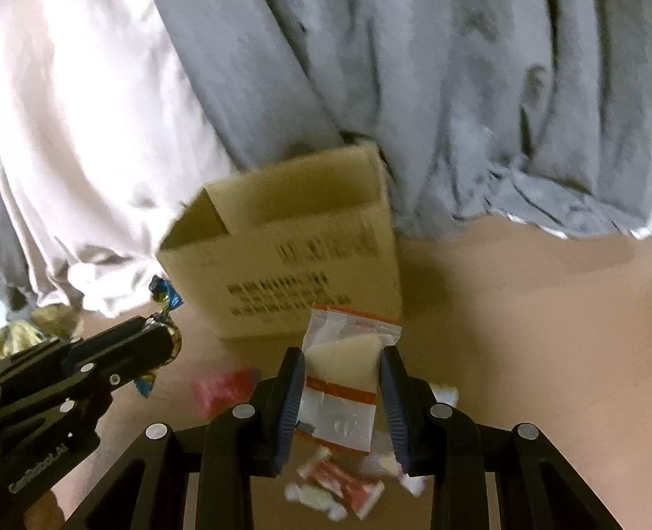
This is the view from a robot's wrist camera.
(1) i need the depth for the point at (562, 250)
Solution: about 31.8 cm
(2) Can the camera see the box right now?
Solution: yep
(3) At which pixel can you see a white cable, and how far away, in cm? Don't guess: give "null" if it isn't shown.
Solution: null
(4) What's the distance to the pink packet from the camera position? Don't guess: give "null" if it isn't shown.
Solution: about 27.6 cm
